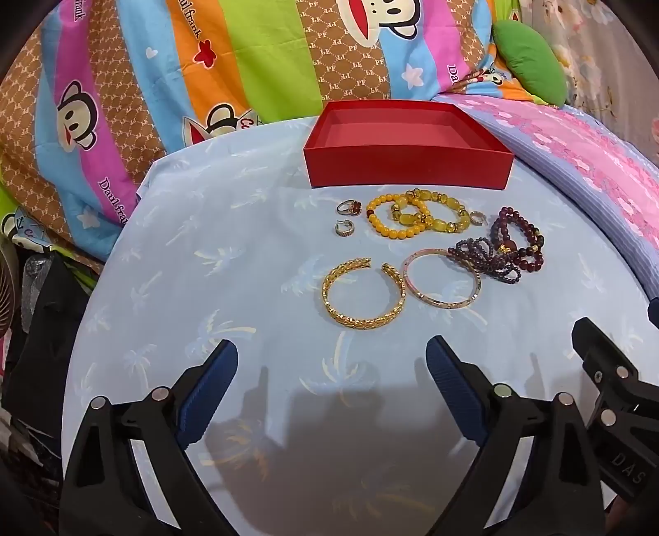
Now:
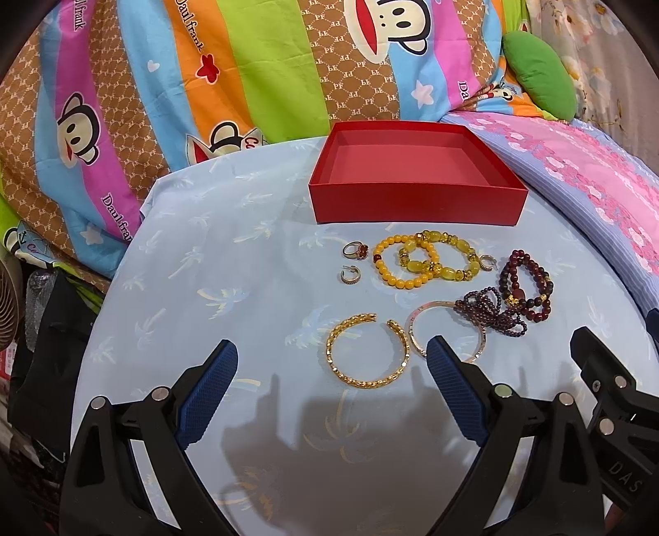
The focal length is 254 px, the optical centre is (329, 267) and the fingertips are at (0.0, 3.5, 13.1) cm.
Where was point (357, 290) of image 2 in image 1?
[351, 240]
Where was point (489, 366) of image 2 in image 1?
[486, 309]
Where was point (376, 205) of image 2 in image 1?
[368, 167]
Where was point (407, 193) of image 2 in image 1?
[397, 155]
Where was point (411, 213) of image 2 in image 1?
[402, 177]
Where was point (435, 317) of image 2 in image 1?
[428, 264]
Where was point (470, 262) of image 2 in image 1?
[461, 217]
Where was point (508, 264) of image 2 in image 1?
[498, 219]
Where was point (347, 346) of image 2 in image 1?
[343, 290]
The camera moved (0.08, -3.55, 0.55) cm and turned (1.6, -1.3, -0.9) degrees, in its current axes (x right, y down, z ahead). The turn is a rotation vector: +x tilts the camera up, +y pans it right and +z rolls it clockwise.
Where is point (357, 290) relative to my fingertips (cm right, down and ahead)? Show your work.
Match in image 1: (351, 240)
Lens distortion: small
With the camera's turn undone = (351, 240) rotated by (-1.6, 1.3, 0.9) degrees = (357, 247)
Shift in y = 247 − 290 = -43 px
Pixels from centre = 247 − 267 = -20 px
Depth = (focal length × move down − pixels from centre × move ahead) / shift = (254 × (-3.55) − (-20) × 0.55) / (-43) = (-901.7 − (-11)) / (-43) = -890.7 / (-43) = 20.7 cm
Right of the camera = (x − centre x) × depth / focal length = (357 − 329) × 20.7 / 254 = 2.3 cm
Down from the camera = (y − centre y) × depth / focal length = (290 − 267) × 20.7 / 254 = 1.9 cm
Offset = (right, down, depth) − fingertips = (2.3, 1.9, 20.7) − (0.0, 3.5, 13.1) = (2.3, -1.6, 7.6) cm
Between the fingers? no
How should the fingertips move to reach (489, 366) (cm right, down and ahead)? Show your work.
Match in image 1: (486, 309)
Lens distortion: too large to triangulate
Depth by eye ≈ 14.8 cm
Right of the camera ≈ 11.7 cm
Down from the camera ≈ 7.2 cm
Offset = (right, down, depth) − fingertips = (11.7, 7.2, 14.8) − (0.0, 3.5, 13.1) = (11.7, 3.7, 1.7) cm
Between the fingers? no
